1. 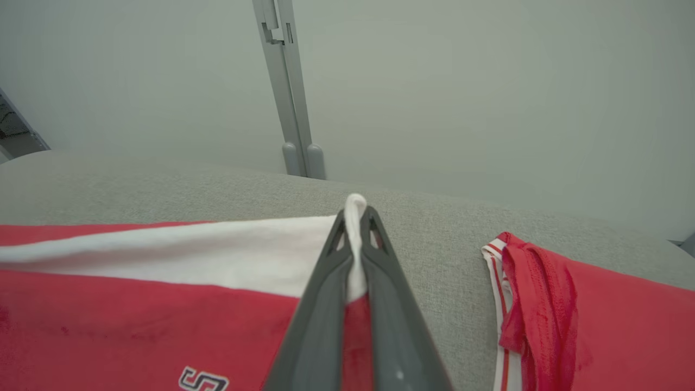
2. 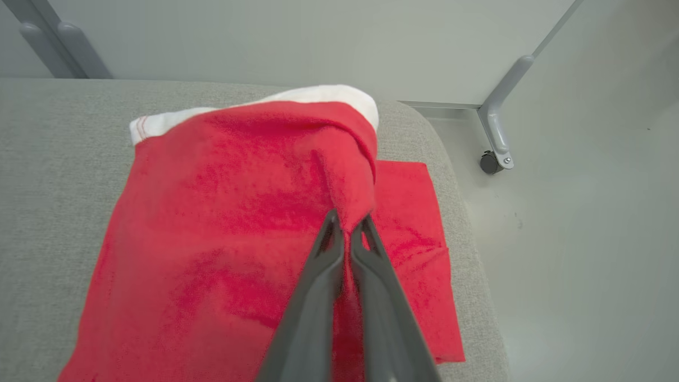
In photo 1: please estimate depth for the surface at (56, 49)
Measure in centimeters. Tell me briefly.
67.8 cm, roughly.
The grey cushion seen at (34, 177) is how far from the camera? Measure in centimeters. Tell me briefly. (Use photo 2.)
The depth is 19.8 cm.
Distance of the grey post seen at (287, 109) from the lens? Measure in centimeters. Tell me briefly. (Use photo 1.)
Somewhere near 63.2 cm.
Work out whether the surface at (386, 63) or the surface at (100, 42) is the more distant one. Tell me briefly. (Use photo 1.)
The surface at (100, 42), it's more distant.
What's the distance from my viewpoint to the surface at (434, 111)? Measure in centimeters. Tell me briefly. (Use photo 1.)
Looks like 54.6 cm.
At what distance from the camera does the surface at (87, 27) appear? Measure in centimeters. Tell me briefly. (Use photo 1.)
The camera is 61.5 cm from the surface at (87, 27).
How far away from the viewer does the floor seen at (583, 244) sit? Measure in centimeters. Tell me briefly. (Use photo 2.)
That's 68.0 cm.
